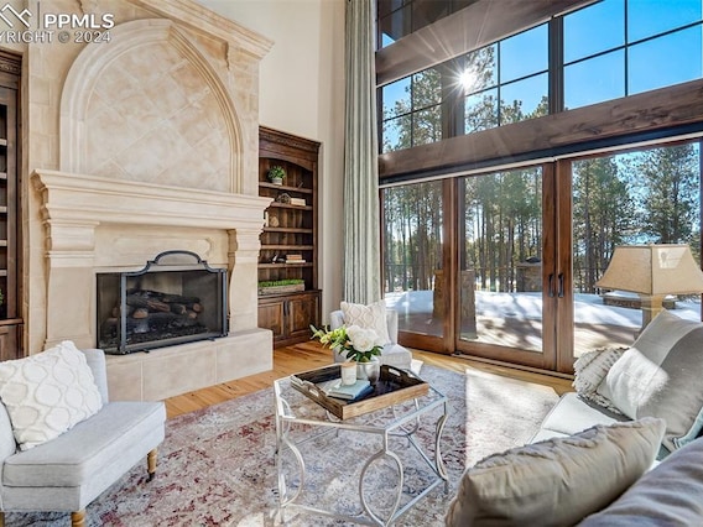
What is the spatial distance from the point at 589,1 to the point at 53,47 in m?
4.72

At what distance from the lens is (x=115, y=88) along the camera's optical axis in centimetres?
340

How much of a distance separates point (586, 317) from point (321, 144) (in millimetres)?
4033

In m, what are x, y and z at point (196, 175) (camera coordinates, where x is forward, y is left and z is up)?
(3.90, 1.59, 0.91)

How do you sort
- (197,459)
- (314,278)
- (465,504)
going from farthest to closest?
(314,278), (197,459), (465,504)

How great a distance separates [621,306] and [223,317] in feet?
12.6

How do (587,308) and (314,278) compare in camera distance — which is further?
(314,278)

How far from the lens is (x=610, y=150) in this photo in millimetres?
3416

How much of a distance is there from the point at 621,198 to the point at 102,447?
166 inches

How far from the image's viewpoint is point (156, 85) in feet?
12.0

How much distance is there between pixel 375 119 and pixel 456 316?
2.77 meters

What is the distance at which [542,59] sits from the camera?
3.89 m

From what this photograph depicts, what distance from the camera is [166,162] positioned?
12.2ft

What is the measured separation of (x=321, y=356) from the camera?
462 centimetres

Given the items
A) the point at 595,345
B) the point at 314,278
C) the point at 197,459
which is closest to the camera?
the point at 197,459

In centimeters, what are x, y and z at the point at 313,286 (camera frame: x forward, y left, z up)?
(556, 55, -33)

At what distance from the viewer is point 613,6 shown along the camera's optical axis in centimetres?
348

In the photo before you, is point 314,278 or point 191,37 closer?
point 191,37

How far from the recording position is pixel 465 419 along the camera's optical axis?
2.83 meters

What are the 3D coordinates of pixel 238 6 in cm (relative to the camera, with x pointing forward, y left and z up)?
(447, 133, 301)

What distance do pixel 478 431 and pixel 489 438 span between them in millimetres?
113

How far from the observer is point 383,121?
17.5 feet

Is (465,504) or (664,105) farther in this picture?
(664,105)
